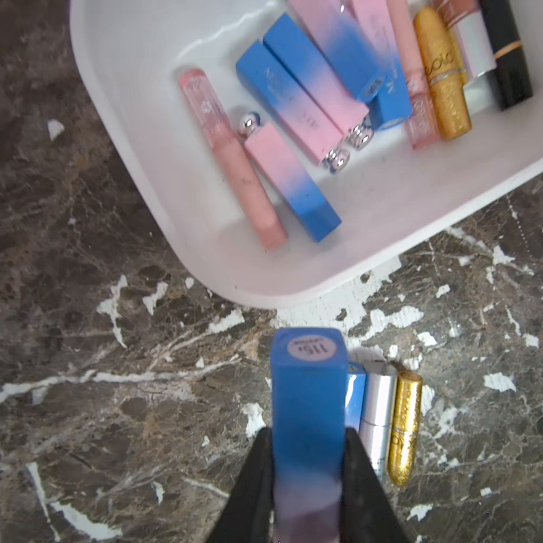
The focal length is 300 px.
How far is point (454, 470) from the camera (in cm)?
23.2
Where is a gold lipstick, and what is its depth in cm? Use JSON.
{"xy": [409, 389], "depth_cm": 20.4}
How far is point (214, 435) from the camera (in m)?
0.211
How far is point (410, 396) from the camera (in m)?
0.205
